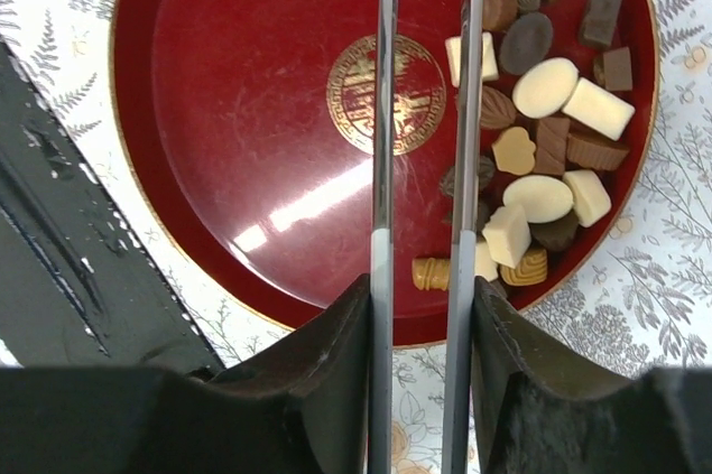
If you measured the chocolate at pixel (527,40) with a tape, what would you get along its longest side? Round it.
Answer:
4 cm
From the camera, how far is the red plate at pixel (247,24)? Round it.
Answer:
28 cm
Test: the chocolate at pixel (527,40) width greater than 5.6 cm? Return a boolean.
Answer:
false
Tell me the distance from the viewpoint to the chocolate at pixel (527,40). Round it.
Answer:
27 cm
